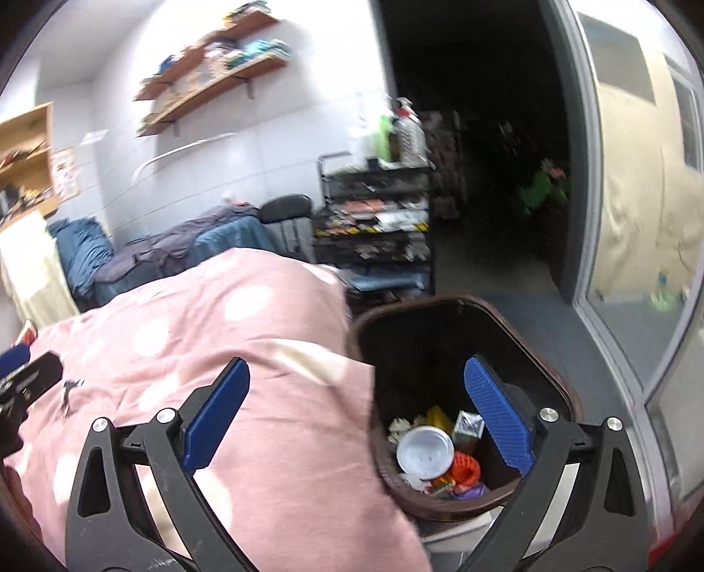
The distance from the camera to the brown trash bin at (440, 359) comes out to 43.1 centimeters.
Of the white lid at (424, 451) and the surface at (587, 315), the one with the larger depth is the surface at (587, 315).
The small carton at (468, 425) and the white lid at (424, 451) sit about 9.7 centimeters from each other.
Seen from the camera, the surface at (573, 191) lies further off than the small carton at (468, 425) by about 66.8 centimeters.
